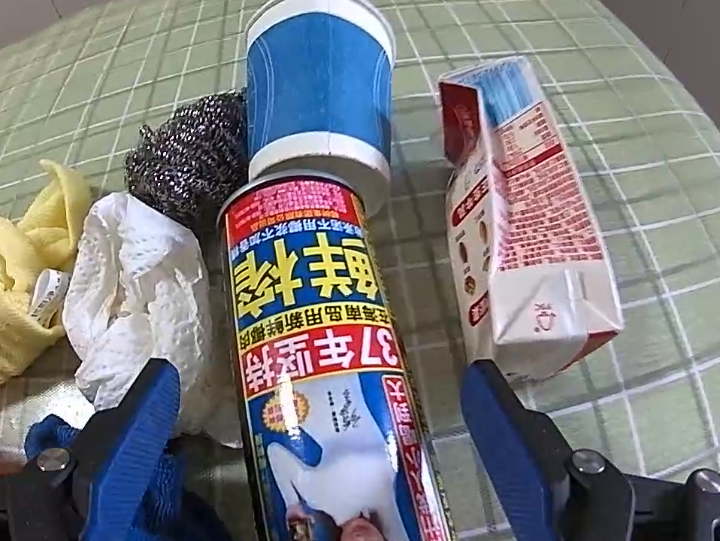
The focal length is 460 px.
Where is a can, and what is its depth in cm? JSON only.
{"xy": [352, 518], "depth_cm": 8.3}
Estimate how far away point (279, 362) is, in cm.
10.6
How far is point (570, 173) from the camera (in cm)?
11.8
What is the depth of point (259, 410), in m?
0.103
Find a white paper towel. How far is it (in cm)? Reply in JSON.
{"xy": [135, 304], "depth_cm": 13.8}
